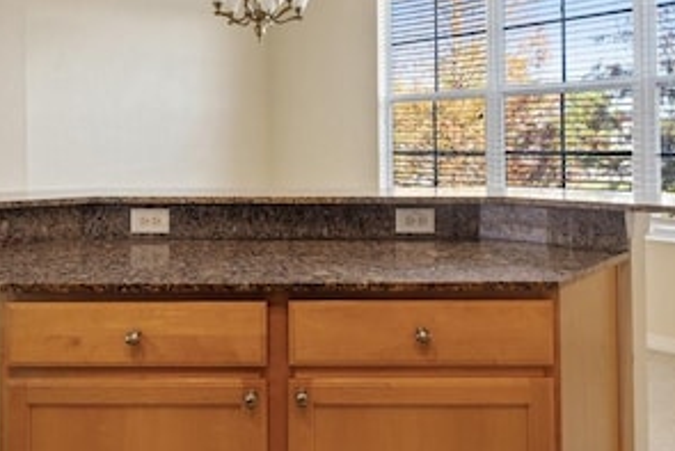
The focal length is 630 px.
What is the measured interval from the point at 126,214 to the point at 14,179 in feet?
5.60

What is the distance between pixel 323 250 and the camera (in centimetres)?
174

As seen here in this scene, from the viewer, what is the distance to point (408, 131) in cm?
505

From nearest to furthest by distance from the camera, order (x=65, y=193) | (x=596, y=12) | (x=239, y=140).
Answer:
(x=65, y=193), (x=596, y=12), (x=239, y=140)

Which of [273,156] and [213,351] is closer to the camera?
[213,351]

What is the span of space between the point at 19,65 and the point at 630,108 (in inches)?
139

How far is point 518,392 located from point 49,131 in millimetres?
3993

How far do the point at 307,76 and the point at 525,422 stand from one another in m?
4.53

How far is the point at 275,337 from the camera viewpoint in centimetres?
139

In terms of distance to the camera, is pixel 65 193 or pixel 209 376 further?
pixel 65 193

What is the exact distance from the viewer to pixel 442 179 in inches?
193

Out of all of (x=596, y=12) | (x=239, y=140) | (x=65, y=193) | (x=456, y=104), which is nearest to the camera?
(x=65, y=193)

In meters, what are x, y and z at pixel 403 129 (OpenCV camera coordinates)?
(0.52, -0.79, 5.08)

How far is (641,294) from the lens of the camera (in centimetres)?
175

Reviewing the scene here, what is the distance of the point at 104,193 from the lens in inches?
81.6

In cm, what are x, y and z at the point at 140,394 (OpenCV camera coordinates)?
(-42, 35, 137)

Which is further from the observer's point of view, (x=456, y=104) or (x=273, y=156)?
(x=273, y=156)

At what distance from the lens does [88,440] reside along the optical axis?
1381 mm

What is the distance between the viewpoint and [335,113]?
5411mm

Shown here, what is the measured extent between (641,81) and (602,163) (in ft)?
1.78

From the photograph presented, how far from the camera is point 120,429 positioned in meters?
1.38

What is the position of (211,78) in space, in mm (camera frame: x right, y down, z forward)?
(-1125, -1308, 5431)

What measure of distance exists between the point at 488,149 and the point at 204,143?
240 centimetres
